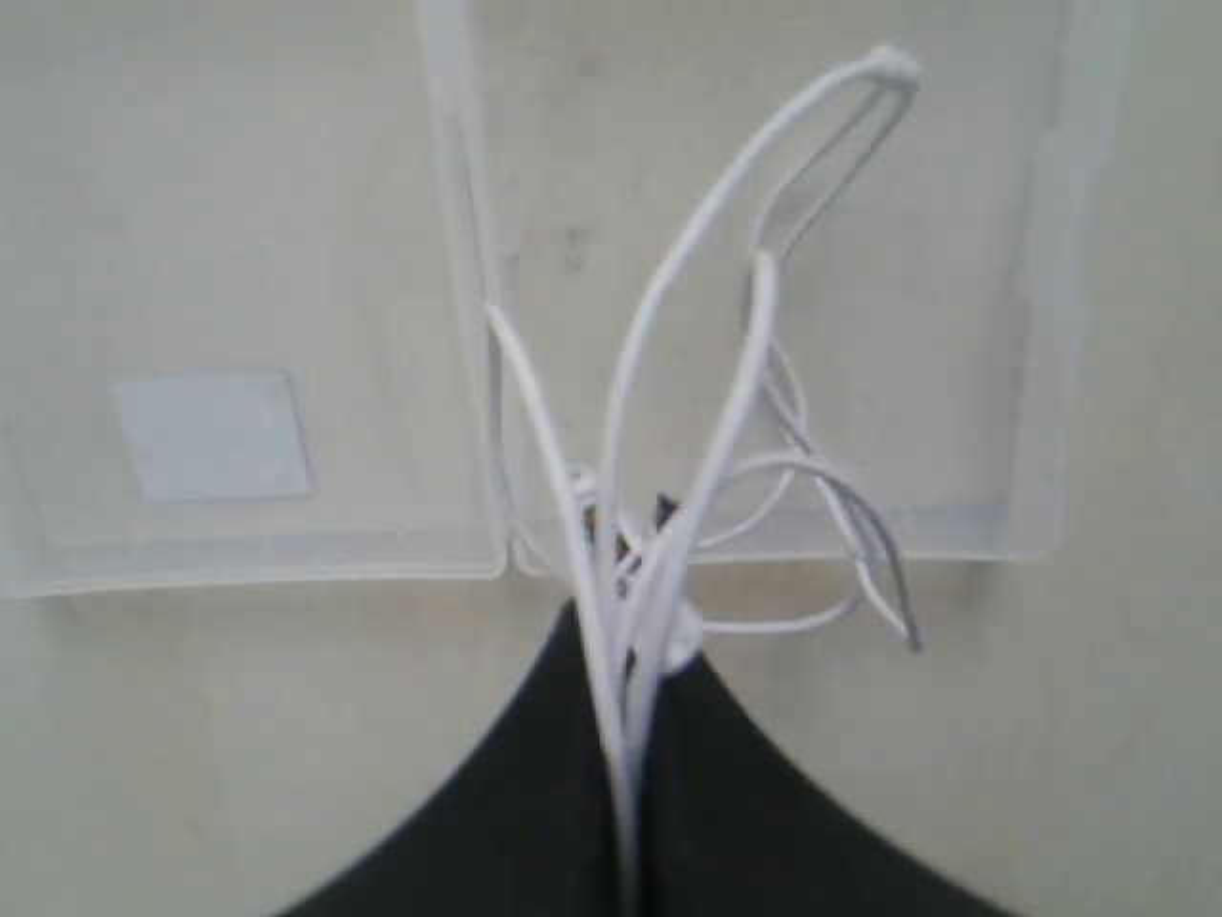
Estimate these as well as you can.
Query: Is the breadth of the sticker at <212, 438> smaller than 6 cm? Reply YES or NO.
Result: YES
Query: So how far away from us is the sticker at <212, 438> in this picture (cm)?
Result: 17.2 cm
